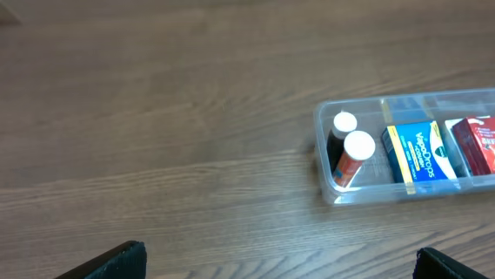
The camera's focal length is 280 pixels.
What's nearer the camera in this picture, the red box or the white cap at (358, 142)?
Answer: white cap
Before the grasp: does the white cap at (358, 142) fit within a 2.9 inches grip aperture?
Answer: yep
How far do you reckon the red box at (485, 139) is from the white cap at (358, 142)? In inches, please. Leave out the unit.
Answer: 8.2
